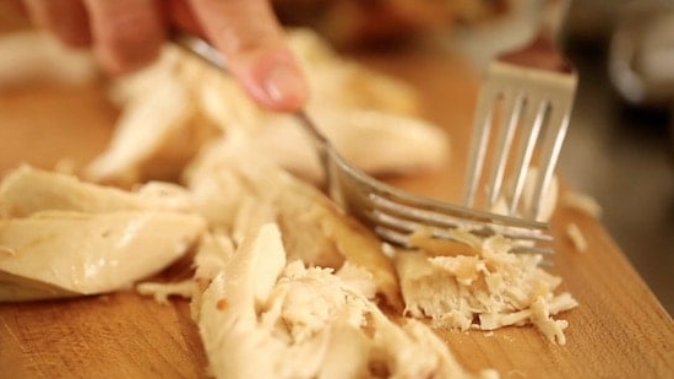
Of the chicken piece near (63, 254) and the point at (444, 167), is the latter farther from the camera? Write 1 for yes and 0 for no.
1
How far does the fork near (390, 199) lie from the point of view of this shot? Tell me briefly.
Close to 18.1 in.
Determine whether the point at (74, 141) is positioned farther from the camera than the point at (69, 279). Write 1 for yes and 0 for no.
1
